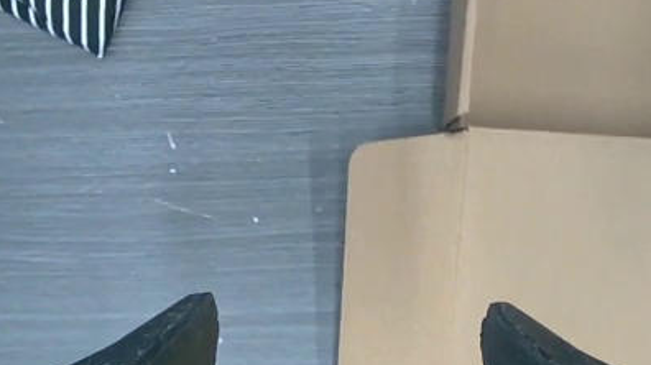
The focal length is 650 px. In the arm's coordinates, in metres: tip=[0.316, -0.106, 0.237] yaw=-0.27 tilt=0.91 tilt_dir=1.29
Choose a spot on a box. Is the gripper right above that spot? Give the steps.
Box: at (648, 244)
Going straight down, the gripper lands at: (342, 273)
Gap right in the picture ≈ 0.153 m
Gap up in the picture ≈ 0.016 m
Picture right, in the arm's axes = (cos(yaw), sin(yaw)) = (cos(-0.27), sin(-0.27)) = (0.964, -0.267)
Picture up, in the arm's axes = (-sin(yaw), cos(yaw)) = (0.267, 0.964)
Move = gap right · picture right + gap up · picture up = 0.153 · (0.964, -0.267) + 0.016 · (0.267, 0.964) = (0.152, -0.025) m
Target = tip + move = (0.316, -0.106) + (0.152, -0.025) = (0.468, -0.131) m
Distance to move = √(0.152² + (-0.025)²) = 0.154 m
Lined up (within 0.02 m)? 0.154 ≥ 0.02, so no
